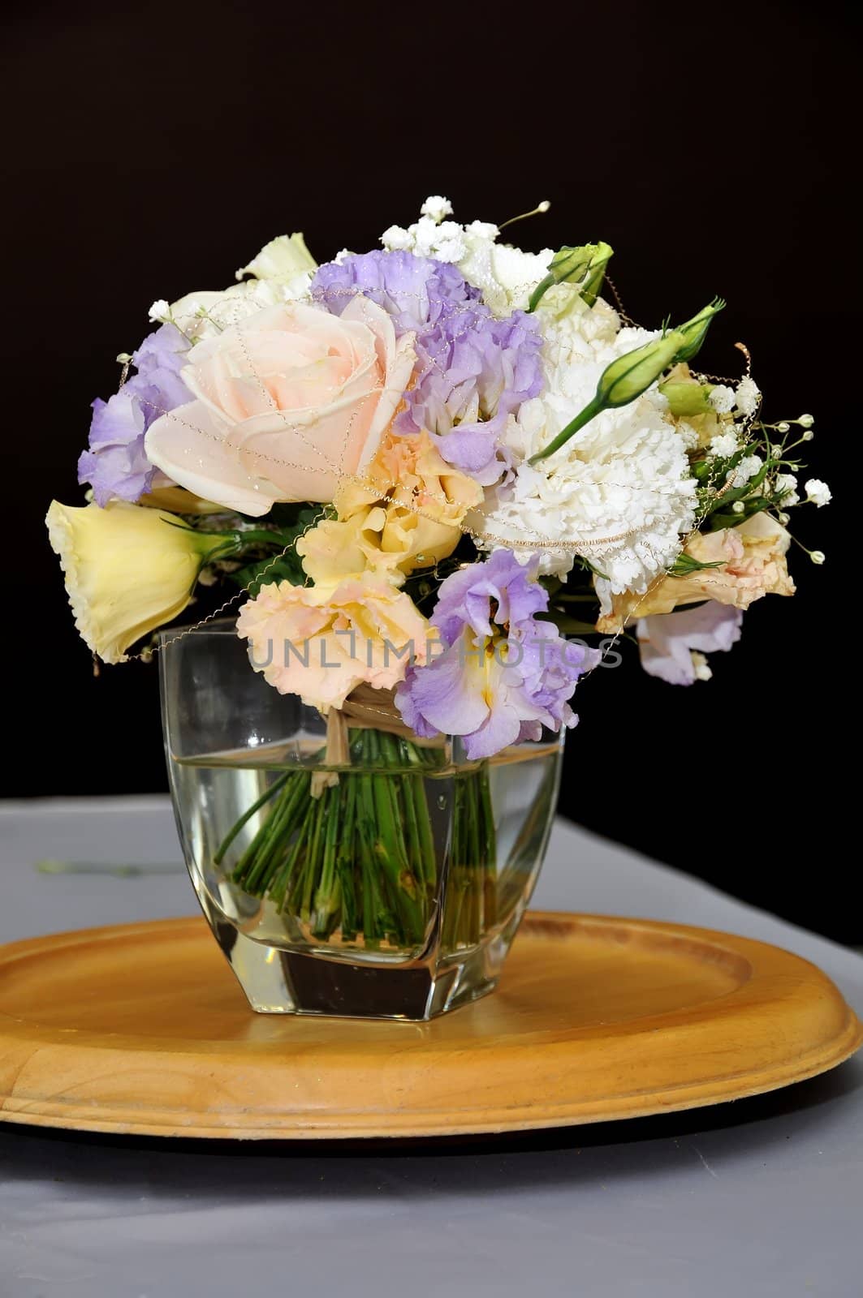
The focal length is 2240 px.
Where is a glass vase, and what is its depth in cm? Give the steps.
Location: (346, 839)
Edges: (162, 711), (506, 952)
Apparent size = sqrt((506 - 162)^2 + (952 - 711)^2) = 420 px
Actual size: about 13.9 cm
Depth = focal length * actual size / apparent size = 2240 * 13.9 / 420 = 74.1 cm
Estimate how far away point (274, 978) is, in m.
0.757
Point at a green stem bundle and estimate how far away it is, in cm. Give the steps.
Location: (374, 849)
Edges: (221, 844), (494, 852)
Apparent size = sqrt((494 - 221)^2 + (852 - 844)^2) = 273 px
Actual size: about 9.0 cm
Depth = focal length * actual size / apparent size = 2240 * 9.0 / 273 = 73.8 cm
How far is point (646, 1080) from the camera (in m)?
0.659
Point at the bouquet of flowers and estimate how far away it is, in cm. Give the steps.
Location: (424, 521)
Edges: (86, 638), (807, 417)
Apparent size = sqrt((807 - 86)^2 + (638 - 417)^2) = 754 px
Actual size: about 23.3 cm
Depth = focal length * actual size / apparent size = 2240 * 23.3 / 754 = 69.2 cm
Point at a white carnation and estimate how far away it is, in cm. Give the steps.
Location: (594, 467)
Edges: (573, 315), (615, 592)
Apparent size = sqrt((615 - 573)^2 + (592 - 315)^2) = 280 px
Actual size: about 8.6 cm
Depth = focal length * actual size / apparent size = 2240 * 8.6 / 280 = 68.8 cm
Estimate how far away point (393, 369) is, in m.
0.672
